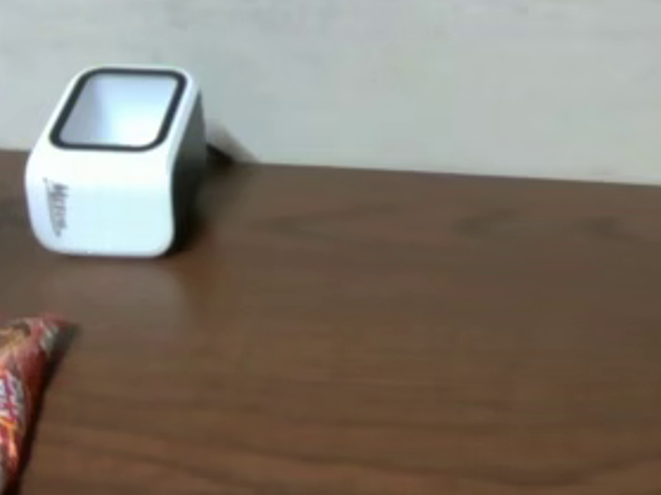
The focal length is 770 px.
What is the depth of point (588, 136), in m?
0.595
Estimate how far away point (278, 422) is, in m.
0.355
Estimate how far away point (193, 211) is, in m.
0.535
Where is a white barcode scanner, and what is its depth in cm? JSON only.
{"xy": [129, 119], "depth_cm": 48.7}
